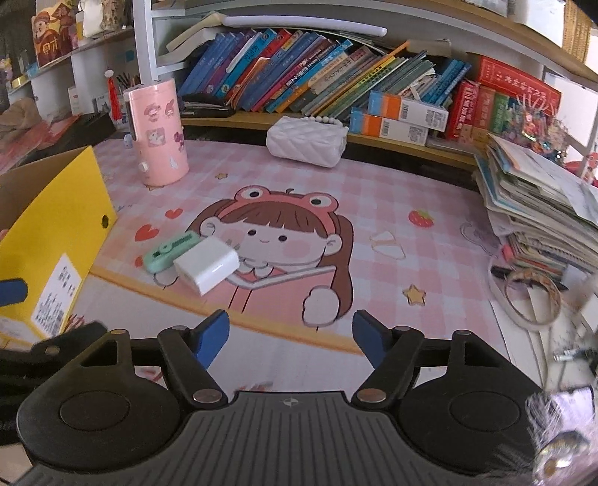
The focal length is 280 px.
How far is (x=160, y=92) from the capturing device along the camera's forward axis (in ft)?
1.047

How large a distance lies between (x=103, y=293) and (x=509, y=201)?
47.8 cm

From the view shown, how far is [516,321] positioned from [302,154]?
15.15 inches

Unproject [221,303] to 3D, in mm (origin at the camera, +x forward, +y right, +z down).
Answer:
(252, -63, 51)

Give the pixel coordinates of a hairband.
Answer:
(531,295)

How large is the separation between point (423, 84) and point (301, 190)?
0.330 m

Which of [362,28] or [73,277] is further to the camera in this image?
[362,28]

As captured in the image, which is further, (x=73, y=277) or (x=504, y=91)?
(x=504, y=91)

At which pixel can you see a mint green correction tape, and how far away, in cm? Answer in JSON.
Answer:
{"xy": [170, 251], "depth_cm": 27.8}

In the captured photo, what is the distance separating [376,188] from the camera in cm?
40.8

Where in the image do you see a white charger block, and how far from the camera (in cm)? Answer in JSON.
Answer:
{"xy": [206, 265], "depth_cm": 25.1}

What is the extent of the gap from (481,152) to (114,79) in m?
1.132

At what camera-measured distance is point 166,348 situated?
7.6 centimetres

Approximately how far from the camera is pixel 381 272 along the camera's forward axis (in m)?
0.282

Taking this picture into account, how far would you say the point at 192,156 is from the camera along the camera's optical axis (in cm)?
48.9

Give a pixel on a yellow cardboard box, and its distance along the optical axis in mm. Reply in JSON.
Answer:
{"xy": [56, 224], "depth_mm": 213}

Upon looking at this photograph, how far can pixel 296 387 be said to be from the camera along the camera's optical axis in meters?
0.195

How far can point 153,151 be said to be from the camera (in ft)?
1.200

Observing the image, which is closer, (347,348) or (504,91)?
(347,348)

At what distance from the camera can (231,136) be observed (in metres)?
0.549

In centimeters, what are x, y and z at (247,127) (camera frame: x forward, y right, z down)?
(52.5, -8.3, -24.4)
